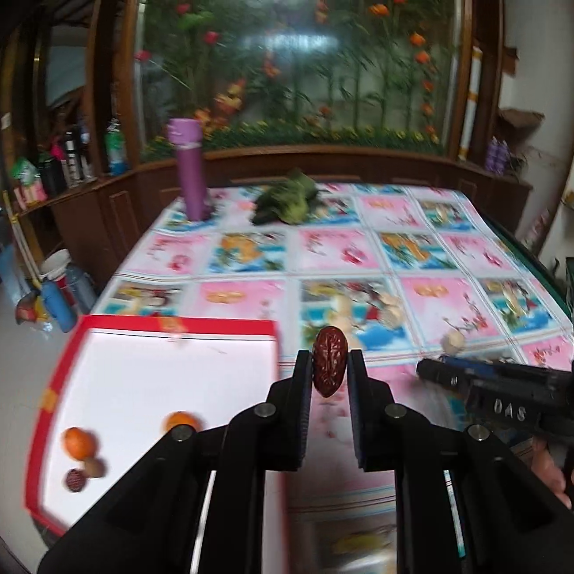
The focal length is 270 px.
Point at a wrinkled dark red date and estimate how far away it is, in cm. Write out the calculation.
Pixel: (331, 343)
Endpoints: (330, 326), (330, 395)
Apparent size = 395 - 326 = 69 px
True size ≈ 3.3 cm
Depth = focal length · true size / apparent size = 270 · 3.3 / 69 = 12.9 cm
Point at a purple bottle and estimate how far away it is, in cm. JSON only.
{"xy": [184, 132], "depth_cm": 39.4}
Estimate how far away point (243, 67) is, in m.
0.920
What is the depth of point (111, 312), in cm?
29.0
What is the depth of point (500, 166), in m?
1.238
